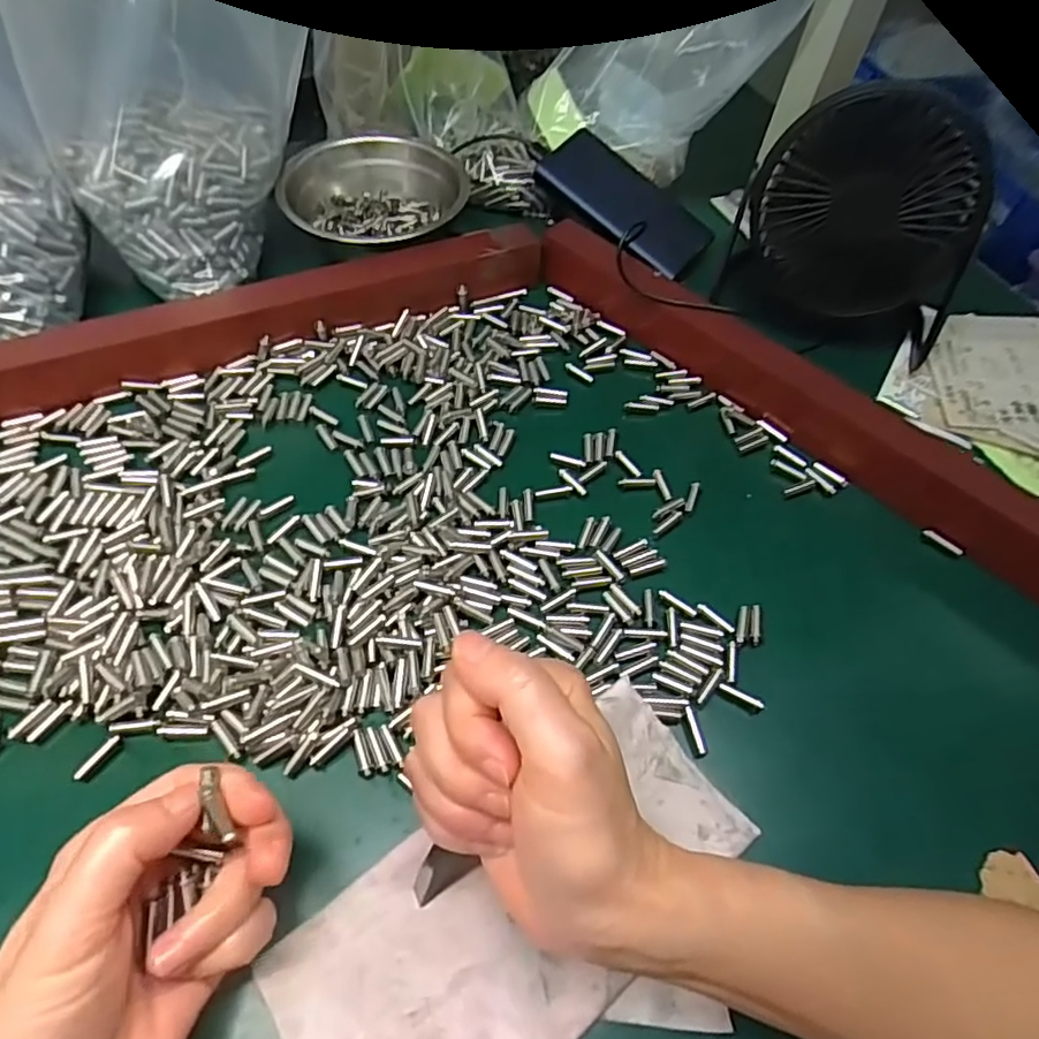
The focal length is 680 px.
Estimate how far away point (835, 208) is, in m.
0.387
